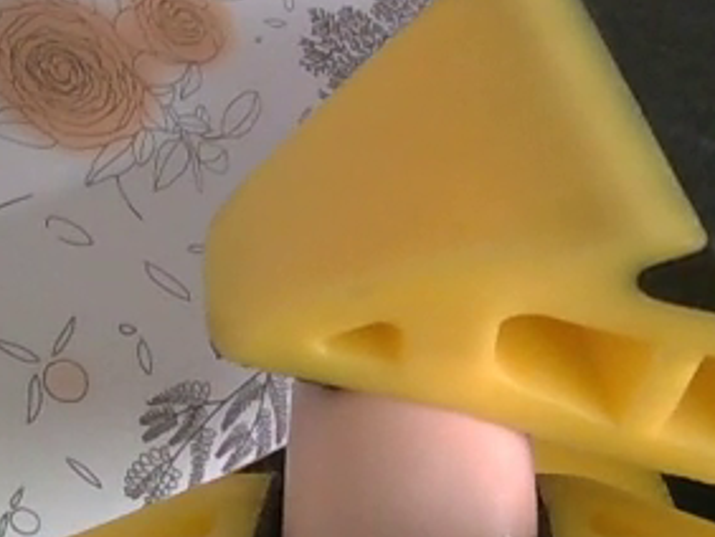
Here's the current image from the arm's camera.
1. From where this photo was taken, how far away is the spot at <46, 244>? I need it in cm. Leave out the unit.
21.2
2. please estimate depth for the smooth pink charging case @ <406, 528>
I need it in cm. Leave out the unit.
7.2
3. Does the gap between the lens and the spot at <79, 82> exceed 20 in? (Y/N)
N.
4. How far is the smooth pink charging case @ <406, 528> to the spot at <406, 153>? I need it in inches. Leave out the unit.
1.0
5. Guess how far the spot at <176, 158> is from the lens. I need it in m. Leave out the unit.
0.243
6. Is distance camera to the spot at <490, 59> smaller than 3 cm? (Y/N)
N.
